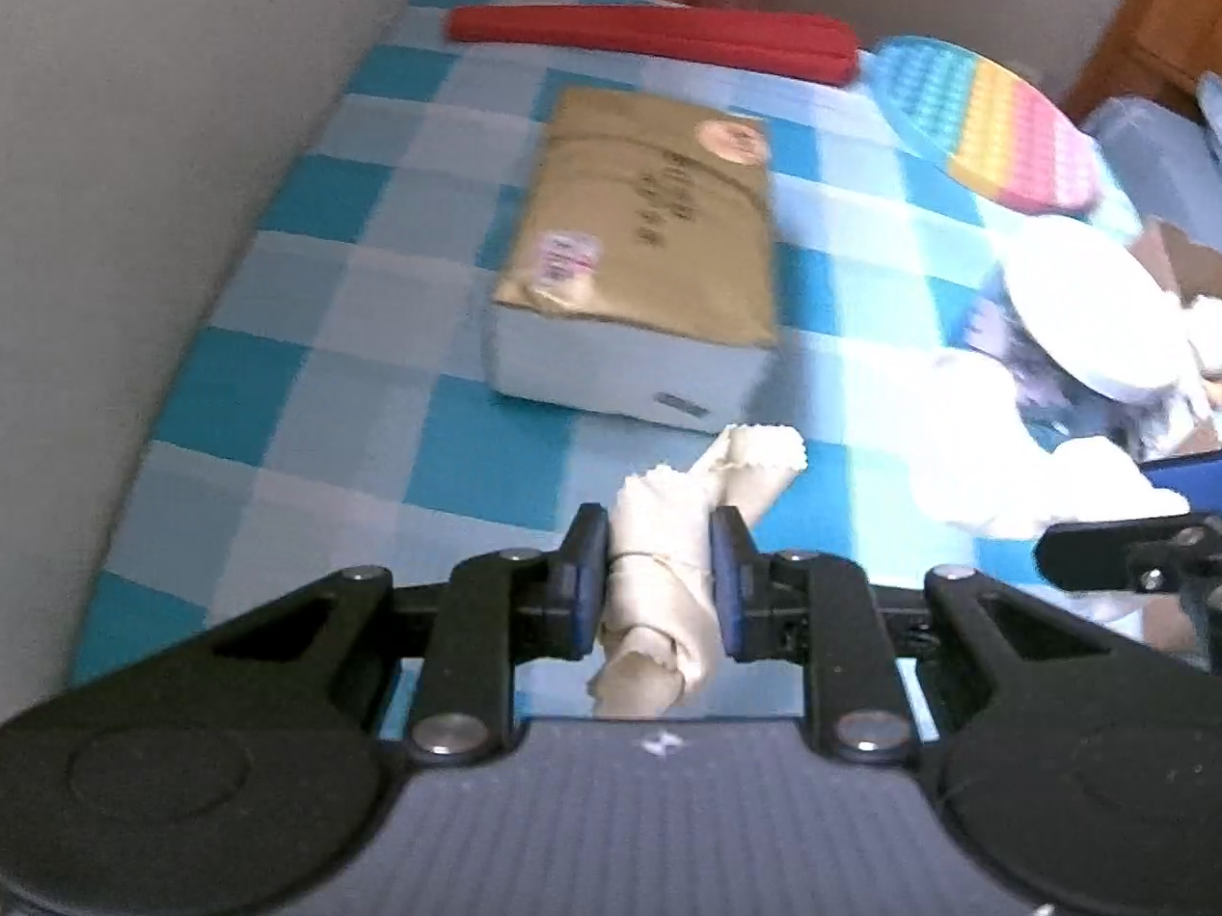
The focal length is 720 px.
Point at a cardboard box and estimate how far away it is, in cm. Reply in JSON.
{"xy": [634, 298], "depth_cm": 23.1}
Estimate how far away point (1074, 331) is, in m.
0.260
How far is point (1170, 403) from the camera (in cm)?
28.2
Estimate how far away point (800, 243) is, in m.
0.357
